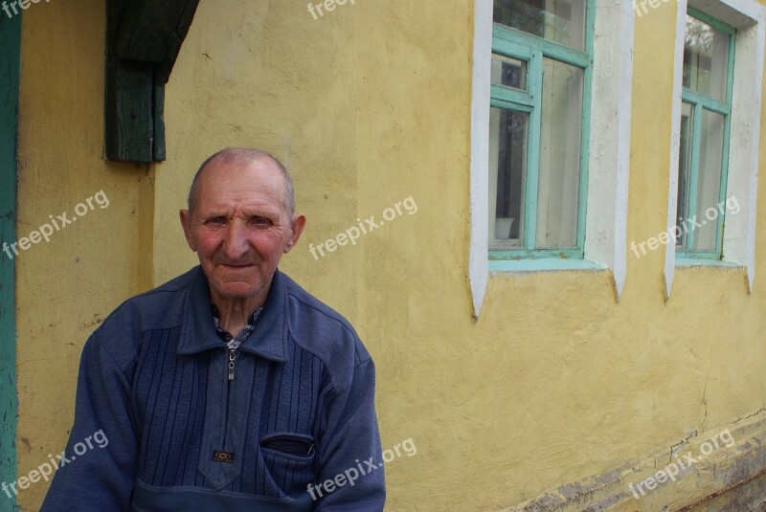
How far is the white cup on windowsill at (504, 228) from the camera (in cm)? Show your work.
Edge pixels: (504, 217), (504, 239)
Physical size ≈ 11.4 cm
Size in pixels = 239 - 217 = 22 px
Focal length ≈ 720 px
Distance = focal length · physical size / size in pixels = 720 · 11.4 / 22 = 373.1 cm
